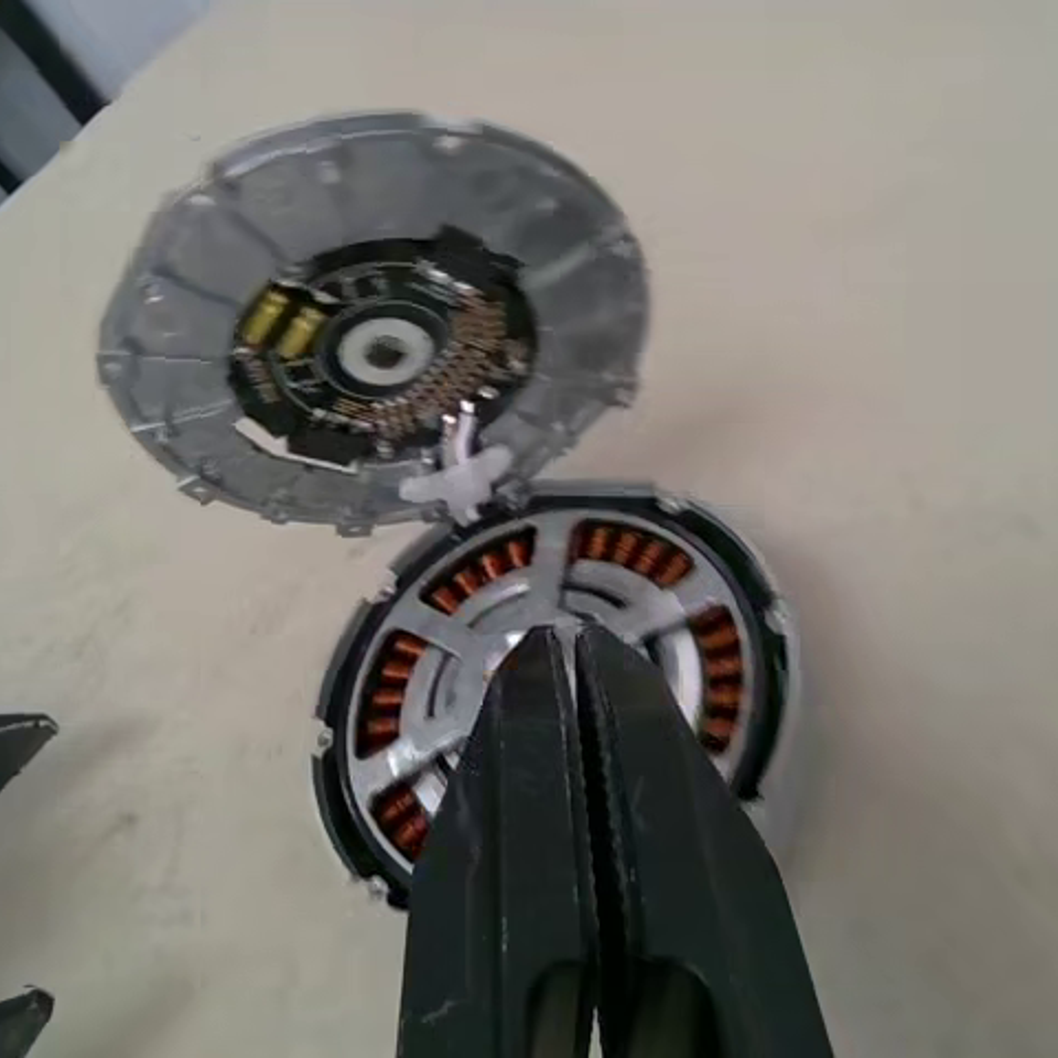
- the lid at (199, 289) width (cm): 8.7
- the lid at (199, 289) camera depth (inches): 5.0
